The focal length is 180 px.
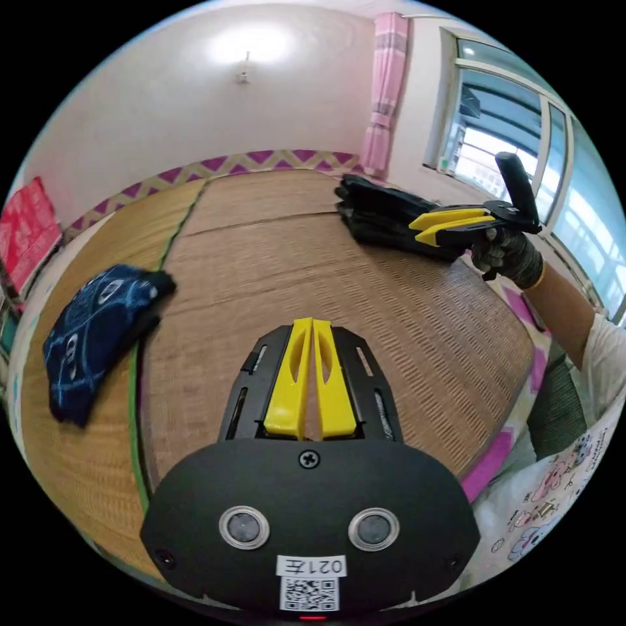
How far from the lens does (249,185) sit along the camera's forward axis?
3.704 ft

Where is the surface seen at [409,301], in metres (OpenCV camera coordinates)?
(0.248, -0.046, 0.450)

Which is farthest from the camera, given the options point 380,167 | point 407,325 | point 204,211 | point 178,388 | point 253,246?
point 380,167

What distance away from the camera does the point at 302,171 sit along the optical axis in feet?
5.290

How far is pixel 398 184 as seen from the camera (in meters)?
1.586

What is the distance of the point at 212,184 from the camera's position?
1210 mm

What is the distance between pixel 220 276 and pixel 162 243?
0.406m

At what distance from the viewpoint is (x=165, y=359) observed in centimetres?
29.8

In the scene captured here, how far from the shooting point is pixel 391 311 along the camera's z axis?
16.61 inches

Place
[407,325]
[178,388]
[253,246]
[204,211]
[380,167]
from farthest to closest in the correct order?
[380,167], [204,211], [253,246], [407,325], [178,388]

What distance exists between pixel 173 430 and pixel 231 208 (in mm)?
964

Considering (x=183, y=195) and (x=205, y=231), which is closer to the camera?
(x=205, y=231)

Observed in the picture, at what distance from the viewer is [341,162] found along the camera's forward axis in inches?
71.75

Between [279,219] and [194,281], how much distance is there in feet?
1.492

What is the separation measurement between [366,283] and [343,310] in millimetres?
123

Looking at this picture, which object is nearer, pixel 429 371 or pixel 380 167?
pixel 429 371

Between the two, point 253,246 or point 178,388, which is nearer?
point 178,388

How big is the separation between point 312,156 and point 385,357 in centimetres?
245.5

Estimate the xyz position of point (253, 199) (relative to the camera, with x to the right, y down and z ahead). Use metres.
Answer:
(-0.351, -0.677, 0.885)

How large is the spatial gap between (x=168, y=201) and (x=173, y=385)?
4.949 ft

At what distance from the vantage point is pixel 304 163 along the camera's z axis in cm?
173.9

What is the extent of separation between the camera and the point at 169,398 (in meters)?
0.256

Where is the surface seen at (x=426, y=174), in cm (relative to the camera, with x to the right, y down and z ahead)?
(104.7, -135.9, 121.6)
